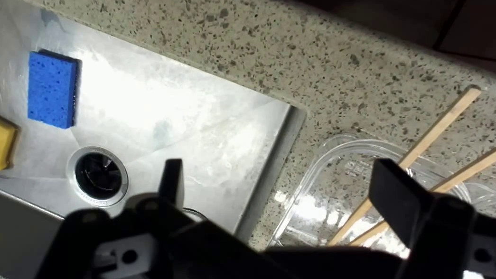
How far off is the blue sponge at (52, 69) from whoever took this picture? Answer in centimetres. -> 55.1 cm
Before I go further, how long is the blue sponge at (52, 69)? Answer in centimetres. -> 11.4 cm
